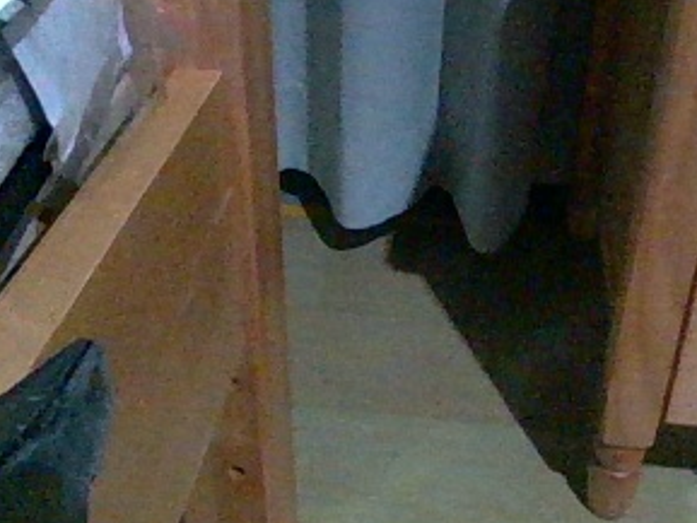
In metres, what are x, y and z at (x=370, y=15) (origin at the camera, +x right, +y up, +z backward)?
(0.019, 0.211, -0.813)

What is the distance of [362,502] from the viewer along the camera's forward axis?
0.728 metres

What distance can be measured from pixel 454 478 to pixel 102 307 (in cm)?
48.3

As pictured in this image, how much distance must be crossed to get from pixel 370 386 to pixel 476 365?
0.094m

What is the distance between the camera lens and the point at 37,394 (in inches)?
3.61

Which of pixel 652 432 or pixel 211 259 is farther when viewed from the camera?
pixel 652 432

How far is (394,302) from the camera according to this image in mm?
898

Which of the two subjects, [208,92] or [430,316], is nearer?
[208,92]

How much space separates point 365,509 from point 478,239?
32.1 cm

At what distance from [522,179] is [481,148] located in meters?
0.055

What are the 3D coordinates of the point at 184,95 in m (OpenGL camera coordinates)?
(-0.068, 0.069, -0.399)

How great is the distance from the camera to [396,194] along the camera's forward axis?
0.931 metres

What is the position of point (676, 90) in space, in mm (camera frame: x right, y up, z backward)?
(171, 89, -486)

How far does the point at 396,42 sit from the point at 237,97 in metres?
0.428

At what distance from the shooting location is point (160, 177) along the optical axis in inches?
13.87

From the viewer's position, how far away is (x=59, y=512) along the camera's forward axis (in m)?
0.094

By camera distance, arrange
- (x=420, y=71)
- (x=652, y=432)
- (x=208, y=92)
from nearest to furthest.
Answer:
(x=208, y=92) < (x=652, y=432) < (x=420, y=71)

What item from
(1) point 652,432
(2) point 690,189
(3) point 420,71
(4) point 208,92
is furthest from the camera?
(3) point 420,71

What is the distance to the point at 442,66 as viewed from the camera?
0.888 m

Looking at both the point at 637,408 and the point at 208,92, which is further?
the point at 637,408

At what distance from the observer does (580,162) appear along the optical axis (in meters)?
0.882

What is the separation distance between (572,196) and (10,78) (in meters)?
0.702

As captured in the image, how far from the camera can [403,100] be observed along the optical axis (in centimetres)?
86.8
